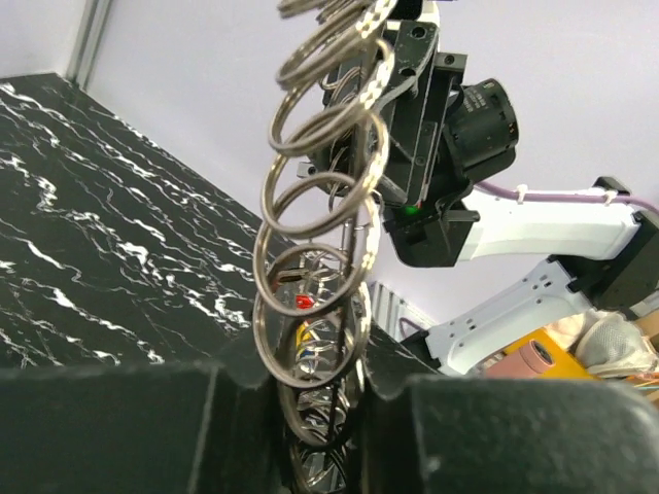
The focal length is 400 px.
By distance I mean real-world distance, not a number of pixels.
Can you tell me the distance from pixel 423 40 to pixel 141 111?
733 millimetres

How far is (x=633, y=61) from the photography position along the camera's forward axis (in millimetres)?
615

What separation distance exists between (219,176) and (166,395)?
0.81 metres

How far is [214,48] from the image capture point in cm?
71.4

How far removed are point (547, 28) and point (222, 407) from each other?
0.76 m

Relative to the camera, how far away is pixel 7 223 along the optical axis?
18.72 inches

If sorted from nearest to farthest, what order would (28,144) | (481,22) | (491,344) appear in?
1. (491,344)
2. (28,144)
3. (481,22)

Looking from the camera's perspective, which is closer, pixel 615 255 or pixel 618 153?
pixel 615 255

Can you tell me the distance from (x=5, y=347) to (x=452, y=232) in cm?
44.0

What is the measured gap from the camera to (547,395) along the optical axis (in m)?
0.03

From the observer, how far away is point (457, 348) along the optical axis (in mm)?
529

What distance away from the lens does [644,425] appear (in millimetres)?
32

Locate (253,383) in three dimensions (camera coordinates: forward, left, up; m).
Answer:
(0.063, 0.012, -0.021)

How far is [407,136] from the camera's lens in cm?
22.1

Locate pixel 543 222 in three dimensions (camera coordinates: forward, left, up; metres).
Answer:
(0.386, -0.206, 0.027)

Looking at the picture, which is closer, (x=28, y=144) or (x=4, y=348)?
(x=4, y=348)

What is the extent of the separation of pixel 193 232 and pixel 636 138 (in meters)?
0.76

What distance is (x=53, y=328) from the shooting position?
42.4 cm

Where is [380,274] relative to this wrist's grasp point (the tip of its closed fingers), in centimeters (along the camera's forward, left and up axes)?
(74.3, -11.2, -3.3)

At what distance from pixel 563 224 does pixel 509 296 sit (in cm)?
14.3

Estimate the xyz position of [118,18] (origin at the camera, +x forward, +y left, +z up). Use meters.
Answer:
(0.716, 0.383, 0.421)

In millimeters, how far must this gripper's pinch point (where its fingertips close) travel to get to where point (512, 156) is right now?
236

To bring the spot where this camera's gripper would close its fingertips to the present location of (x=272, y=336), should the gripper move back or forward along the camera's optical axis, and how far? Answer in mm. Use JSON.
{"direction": "back", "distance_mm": 54}

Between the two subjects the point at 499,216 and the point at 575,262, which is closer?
the point at 499,216

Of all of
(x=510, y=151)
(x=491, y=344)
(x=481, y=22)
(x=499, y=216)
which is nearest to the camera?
(x=510, y=151)

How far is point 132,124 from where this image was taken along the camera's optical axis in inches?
30.14

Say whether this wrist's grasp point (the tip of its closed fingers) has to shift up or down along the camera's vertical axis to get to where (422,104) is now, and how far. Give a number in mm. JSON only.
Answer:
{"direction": "up", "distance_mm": 100}
